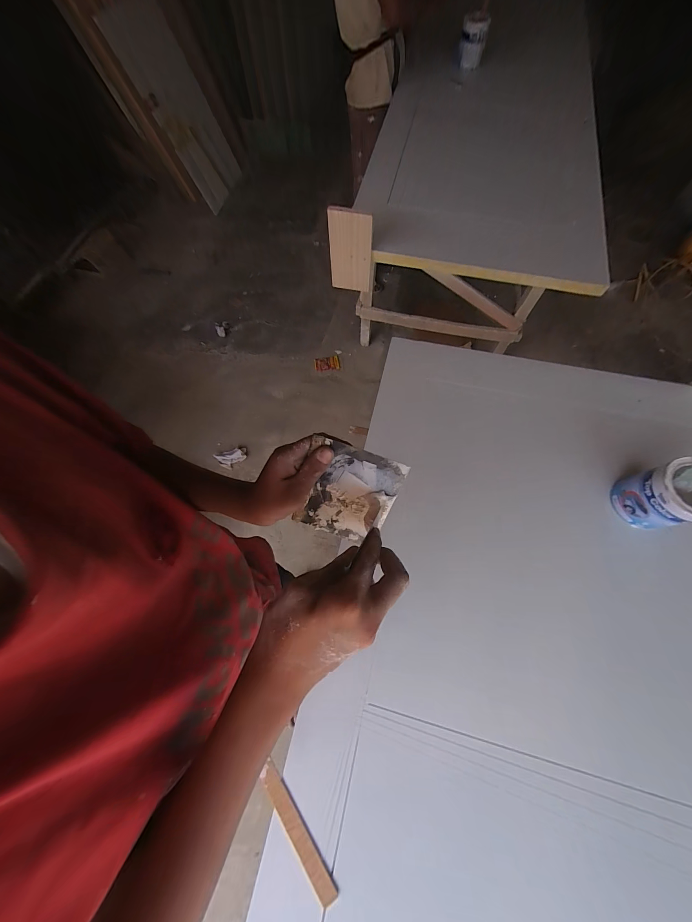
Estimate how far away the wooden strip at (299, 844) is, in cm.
49.6
